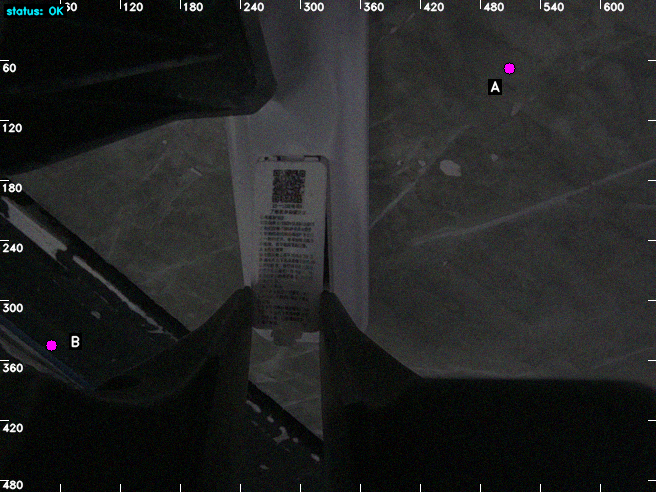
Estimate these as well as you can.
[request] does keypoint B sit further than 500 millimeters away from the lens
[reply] no
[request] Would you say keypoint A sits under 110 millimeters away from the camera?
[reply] no
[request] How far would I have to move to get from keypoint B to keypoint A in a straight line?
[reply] Roughly 239 millimeters in a straight line.
